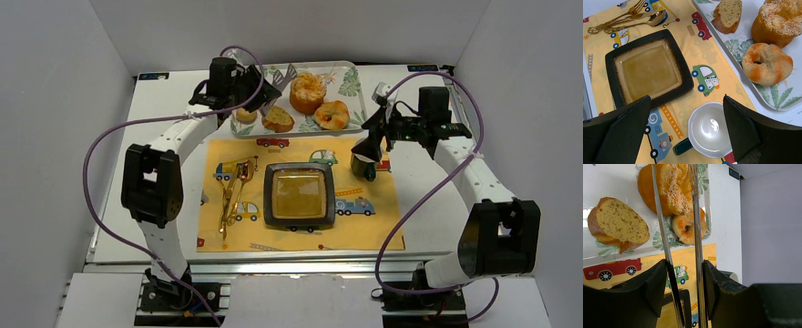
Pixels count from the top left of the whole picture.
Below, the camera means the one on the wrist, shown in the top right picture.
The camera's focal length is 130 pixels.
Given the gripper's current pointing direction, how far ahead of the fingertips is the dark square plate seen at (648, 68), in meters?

I'd say 0.179m.

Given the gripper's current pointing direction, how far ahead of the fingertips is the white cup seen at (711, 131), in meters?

I'd say 0.025m.

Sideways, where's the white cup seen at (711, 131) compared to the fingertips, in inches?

Something like 1.9in to the right.

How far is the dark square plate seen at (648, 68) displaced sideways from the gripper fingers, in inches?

4.5in to the left, approximately.

